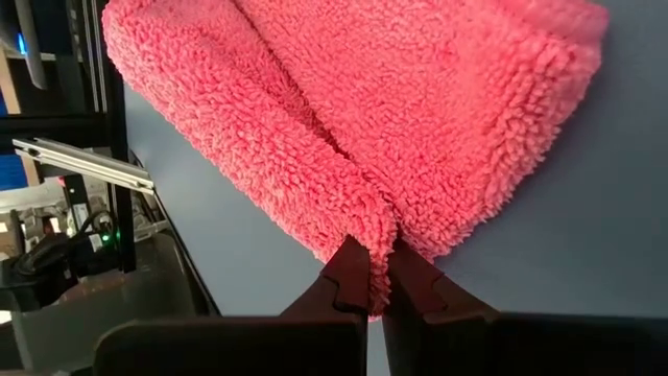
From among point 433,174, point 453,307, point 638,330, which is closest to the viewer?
point 638,330

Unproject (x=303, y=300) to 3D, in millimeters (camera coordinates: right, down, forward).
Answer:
(-6, 21, 63)

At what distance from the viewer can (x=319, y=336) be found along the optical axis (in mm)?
34

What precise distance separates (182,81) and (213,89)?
0.01 meters

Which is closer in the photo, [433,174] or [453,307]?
[453,307]

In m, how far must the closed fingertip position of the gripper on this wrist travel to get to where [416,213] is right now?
0.02

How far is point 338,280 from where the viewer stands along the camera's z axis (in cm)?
7.1

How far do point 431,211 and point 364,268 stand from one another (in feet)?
0.15

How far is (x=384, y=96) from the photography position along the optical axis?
0.13 metres

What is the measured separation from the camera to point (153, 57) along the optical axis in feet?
0.43

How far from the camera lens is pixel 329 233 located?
0.11m

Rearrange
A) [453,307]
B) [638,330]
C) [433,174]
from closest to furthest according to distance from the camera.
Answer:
[638,330], [453,307], [433,174]

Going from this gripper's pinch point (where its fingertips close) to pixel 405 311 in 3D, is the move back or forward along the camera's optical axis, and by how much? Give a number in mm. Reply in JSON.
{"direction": "back", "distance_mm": 41}

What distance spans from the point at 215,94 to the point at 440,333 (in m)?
0.11

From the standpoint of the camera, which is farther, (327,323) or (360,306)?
(360,306)

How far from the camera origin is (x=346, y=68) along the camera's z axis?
0.443 feet

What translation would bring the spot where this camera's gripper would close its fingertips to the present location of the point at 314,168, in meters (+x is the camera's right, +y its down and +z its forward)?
(-0.017, -0.026, 0.007)

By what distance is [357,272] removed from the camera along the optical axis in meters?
0.07

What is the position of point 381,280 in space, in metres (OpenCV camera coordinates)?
(0.012, 0.023, 0.085)

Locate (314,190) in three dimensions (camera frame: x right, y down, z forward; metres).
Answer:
(-0.007, 0.000, 0.113)

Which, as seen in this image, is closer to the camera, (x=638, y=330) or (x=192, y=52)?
(x=638, y=330)

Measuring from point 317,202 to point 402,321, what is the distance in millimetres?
52

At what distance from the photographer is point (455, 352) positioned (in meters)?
0.05

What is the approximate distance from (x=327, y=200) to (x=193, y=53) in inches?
3.20

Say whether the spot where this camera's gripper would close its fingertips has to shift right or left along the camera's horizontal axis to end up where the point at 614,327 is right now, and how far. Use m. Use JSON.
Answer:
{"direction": "right", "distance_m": 0.019}

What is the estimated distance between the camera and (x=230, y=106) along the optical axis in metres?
0.13

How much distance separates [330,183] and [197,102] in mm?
62
